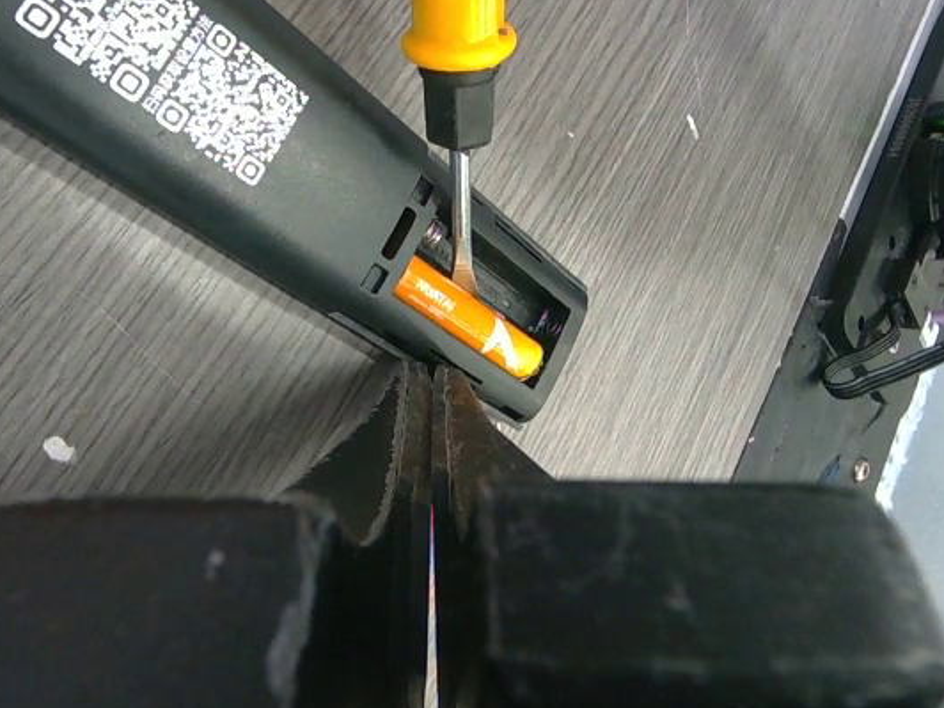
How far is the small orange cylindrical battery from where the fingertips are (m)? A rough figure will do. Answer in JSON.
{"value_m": 0.02}
